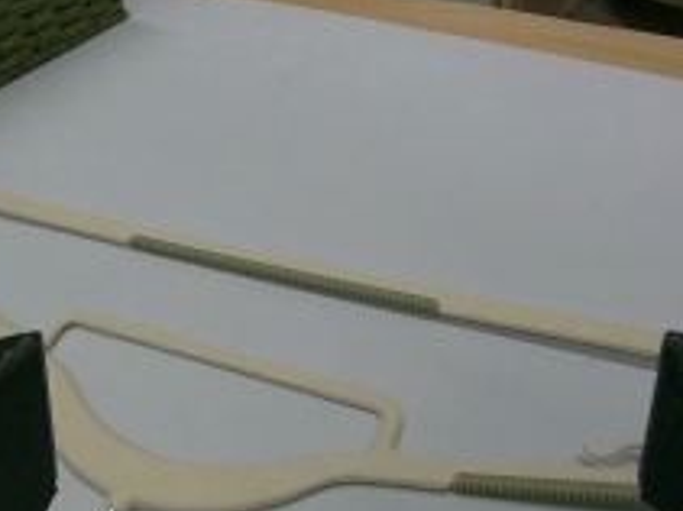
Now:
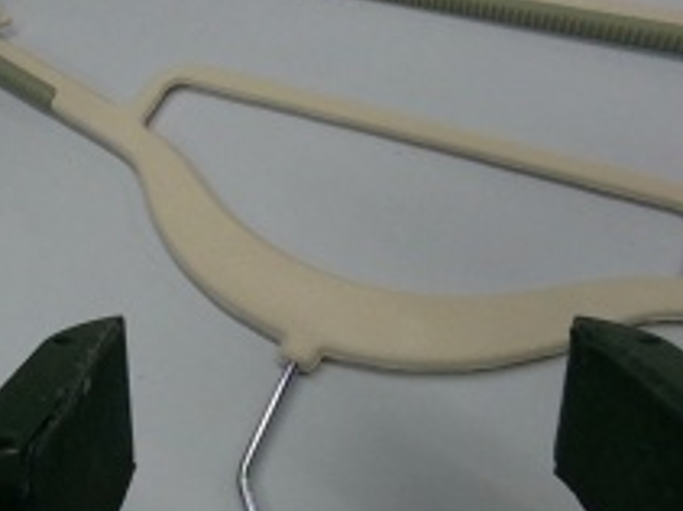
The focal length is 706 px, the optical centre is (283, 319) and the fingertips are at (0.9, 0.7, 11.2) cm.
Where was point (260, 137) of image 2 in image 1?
[120, 360]
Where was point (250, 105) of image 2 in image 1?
[117, 338]
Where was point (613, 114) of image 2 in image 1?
[344, 347]
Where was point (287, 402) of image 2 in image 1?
out of view
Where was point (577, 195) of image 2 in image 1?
[314, 401]
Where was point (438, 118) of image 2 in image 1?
[236, 349]
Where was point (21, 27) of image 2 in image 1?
out of view
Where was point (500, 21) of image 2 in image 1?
[285, 284]
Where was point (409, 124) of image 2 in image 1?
[217, 353]
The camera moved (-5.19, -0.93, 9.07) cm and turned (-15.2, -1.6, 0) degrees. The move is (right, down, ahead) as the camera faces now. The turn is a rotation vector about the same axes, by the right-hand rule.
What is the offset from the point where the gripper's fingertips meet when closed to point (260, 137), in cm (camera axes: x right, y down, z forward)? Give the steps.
In image 1: (120, 360)
Lens distortion: small
Without the rotation = (120, 360) rotated by (15.2, 1.6, 0) degrees = (138, 171)
Shift in x = 138 - 260 = -122 px
Pixels from centre = 138 - 283 = -145 px
Depth = (focal length × move right - pixels from centre × move ahead) / shift = (706 × (-5.19) - (-145) × 9.07) / (-122) = (-3664.14 - (-1315.15)) / (-122) = -2348.99 / (-122) = 19.3 cm
Right of the camera = (x - centre x) × depth / focal length = (260 - 283) × 19.3 / 706 = -0.6 cm
Down from the camera = (y - centre y) × depth / focal length = (137 - 319) × 19.3 / 706 = -5.0 cm
Offset = (right, down, depth) - fingertips = (-0.6, -5.0, 19.3) - (0.9, 0.7, 11.2) = (-1.5, -5.7, 8.1) cm
Between the fingers? no
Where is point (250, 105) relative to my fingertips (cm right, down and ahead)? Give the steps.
In image 1: (117, 338)
Lens distortion: small
Without the rotation = (117, 338) rotated by (15.2, 1.6, 0) degrees = (133, 148)
Shift in x = 133 - 250 = -117 px
Pixels from centre = 133 - 283 = -150 px
Depth = (focal length × move right - pixels from centre × move ahead) / shift = (706 × (-5.19) - (-150) × 9.07) / (-117) = (-3664.14 - (-1360.5)) / (-117) = -2303.64 / (-117) = 19.7 cm
Right of the camera = (x - centre x) × depth / focal length = (250 - 283) × 19.7 / 706 = -0.9 cm
Down from the camera = (y - centre y) × depth / focal length = (105 - 319) × 19.7 / 706 = -6.0 cm
Offset = (right, down, depth) - fingertips = (-0.9, -6.0, 19.7) - (0.9, 0.7, 11.2) = (-1.8, -6.7, 8.5) cm
Between the fingers? no
